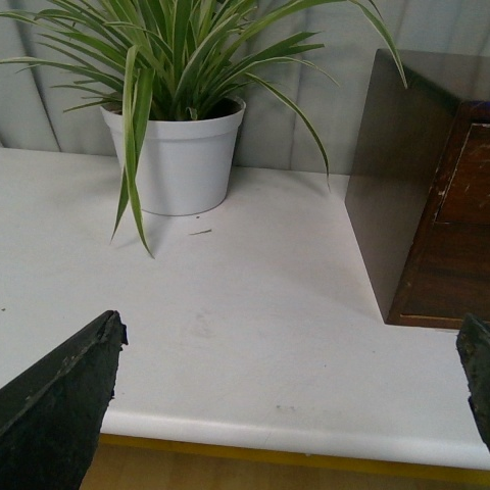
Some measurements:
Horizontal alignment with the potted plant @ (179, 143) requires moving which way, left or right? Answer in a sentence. The lateral correction needed for the potted plant @ (179, 143) is to the left.
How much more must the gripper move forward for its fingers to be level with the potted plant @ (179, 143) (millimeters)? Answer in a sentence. The axial distance from the jaws to the potted plant @ (179, 143) is 404 millimeters.
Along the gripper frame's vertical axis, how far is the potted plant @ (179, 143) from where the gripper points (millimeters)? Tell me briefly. Shift 65 millimeters down.
